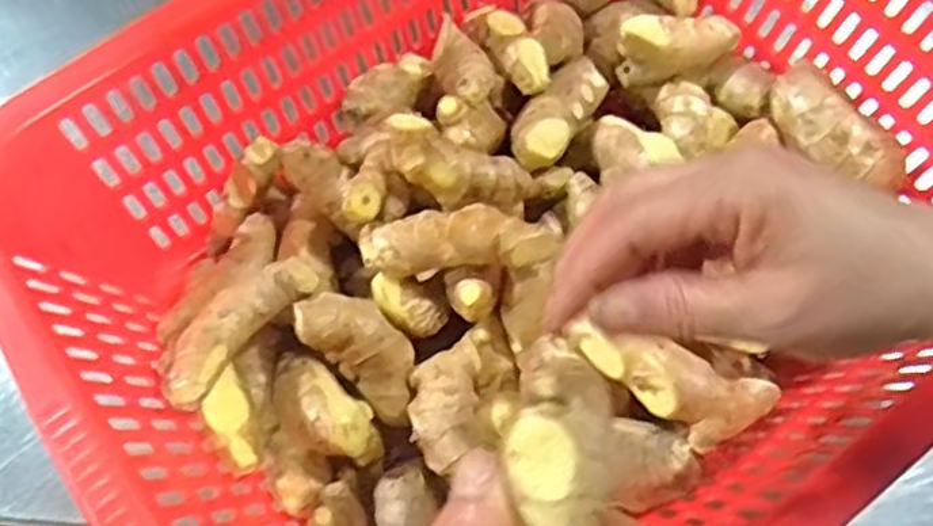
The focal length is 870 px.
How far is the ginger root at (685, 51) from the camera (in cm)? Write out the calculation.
Edges: (616, 43), (737, 43)
Actual span ≈ 6.5 cm
Span in pixels = 737 − 616 = 121 px
Depth = focal length × actual span / span in pixels = 870 × 6.5 / 121 = 46.7 cm
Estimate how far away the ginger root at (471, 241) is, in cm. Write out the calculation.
Edges: (361, 257), (561, 238)
Actual span ≈ 9.4 cm
Span in pixels = √((561 − 361)² + (257 − 238)²) = 201 px
Depth = focal length × actual span / span in pixels = 870 × 9.4 / 201 = 40.7 cm
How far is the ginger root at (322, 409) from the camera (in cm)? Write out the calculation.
Edges: (278, 360), (382, 456)
Actual span ≈ 6.6 cm
Span in pixels = √((382 − 278)² + (456 − 360)²) = 142 px
Depth = focal length × actual span / span in pixels = 870 × 6.6 / 142 = 40.4 cm
